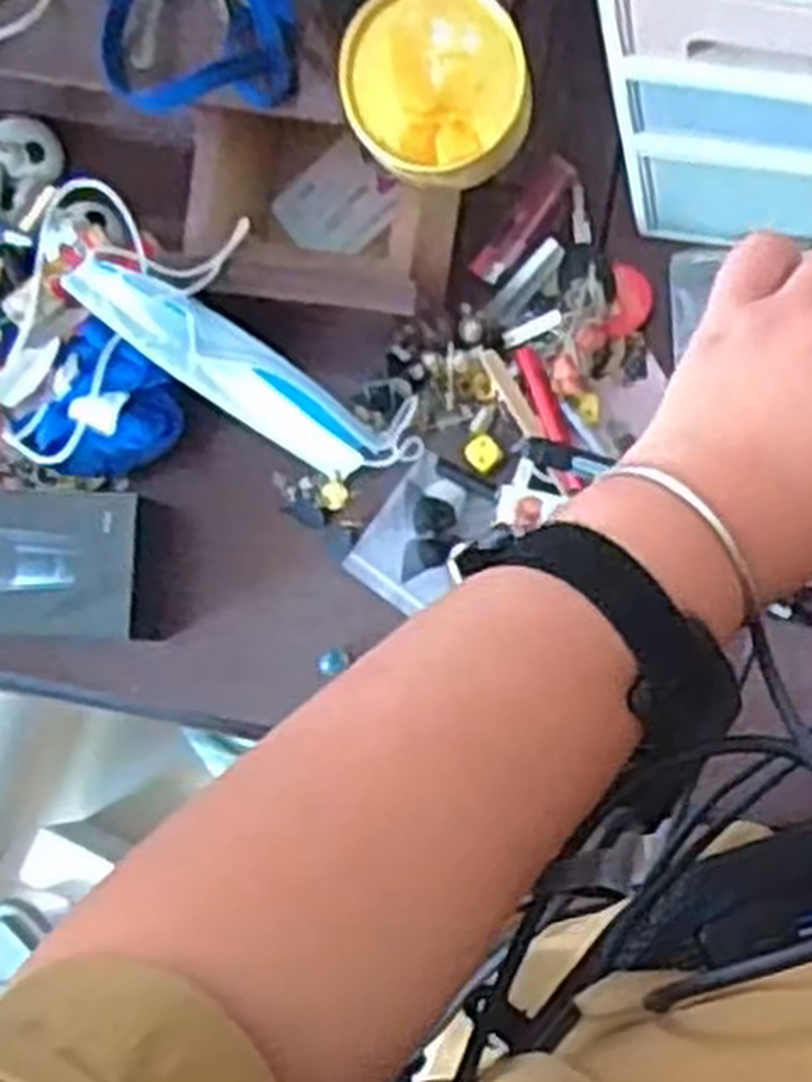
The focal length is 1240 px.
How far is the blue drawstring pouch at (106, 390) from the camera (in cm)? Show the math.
Endpoints: (135, 348), (38, 467)
Real span ≈ 8.4 cm
Span in pixels = √((135 - 38)² + (467 - 348)²) = 154 px
Distance from the camera = focal length × real span / span in pixels = 1240 × 8.4 / 154 = 67.6 cm
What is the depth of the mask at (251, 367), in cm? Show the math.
Endpoints: (78, 264), (376, 467)
Real span ≈ 18.8 cm
Span in pixels = √((376 - 78)² + (467 - 264)²) = 361 px
Distance from the camera = focal length × real span / span in pixels = 1240 × 18.8 / 361 = 64.6 cm
